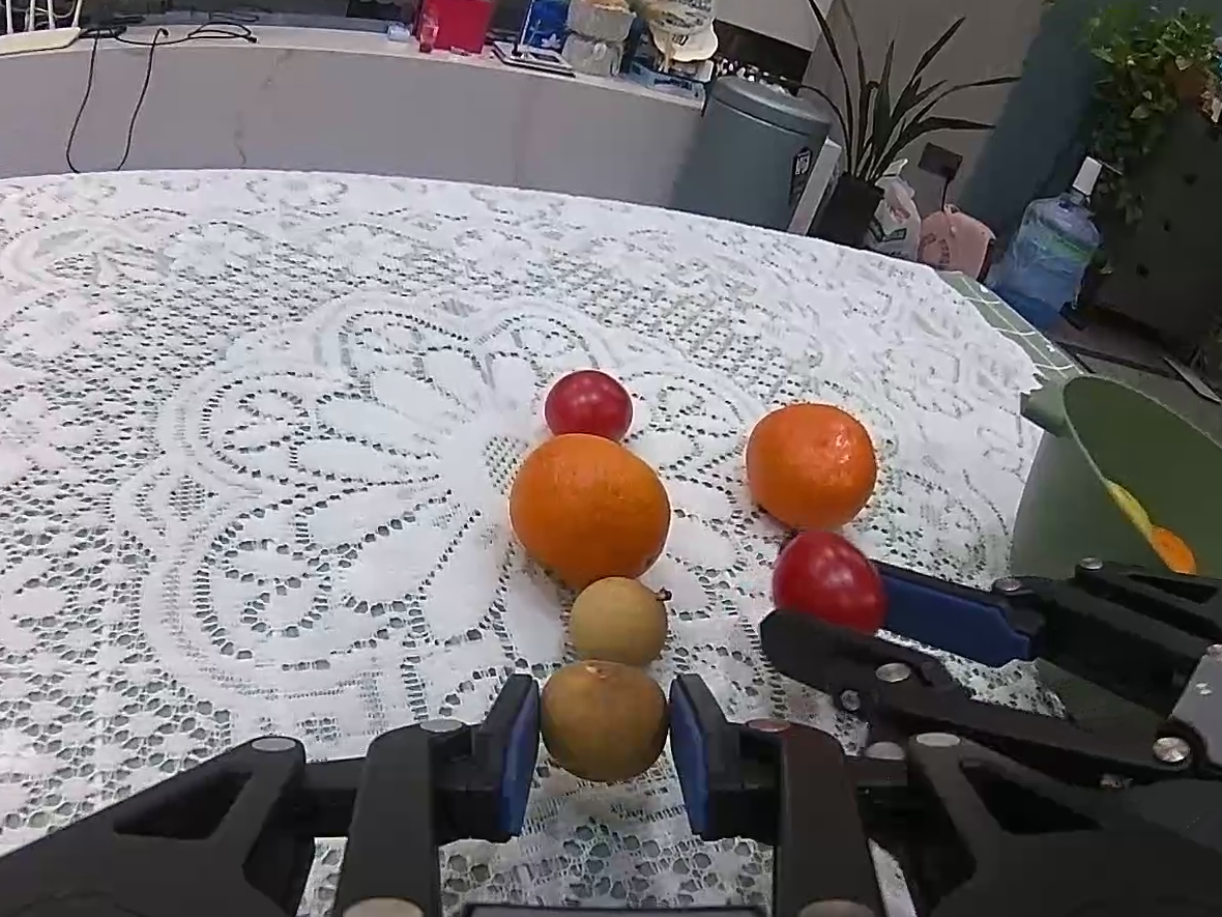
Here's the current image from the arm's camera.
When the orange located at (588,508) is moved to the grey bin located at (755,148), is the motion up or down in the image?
Up.

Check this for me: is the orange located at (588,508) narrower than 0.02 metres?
No.

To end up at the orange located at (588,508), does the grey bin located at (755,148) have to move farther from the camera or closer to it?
Closer.

